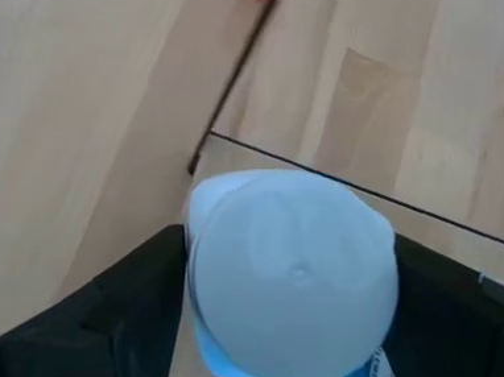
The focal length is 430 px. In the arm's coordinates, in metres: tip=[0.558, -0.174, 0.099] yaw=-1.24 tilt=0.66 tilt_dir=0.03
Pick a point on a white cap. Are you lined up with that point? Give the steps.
White cap: pixel (292, 272)
Going straight down, the gripper lands at: (270, 246)
Gap right in the image ≈ -0.003 m
Gap up in the image ≈ -0.008 m
Image right, in the arm's axes = (cos(yaw), sin(yaw)) = (cos(-1.24), sin(-1.24)) = (0.325, -0.946)
Image up, in the arm's axes = (-sin(yaw), cos(yaw)) = (0.946, 0.325)
Move = gap right × image right + gap up × image up = -0.003 × (0.325, -0.946) + (-0.008) × (0.946, 0.325) = (-0.009, 0.000) m
Target = tip + move = (0.558, -0.174) + (-0.009, 0.000) = (0.549, -0.174) m
Length of the move = √((-0.009)² + 0.000²) = 0.009 m
Lined up (within 0.02 m)? 0.009 < 0.02, so yes
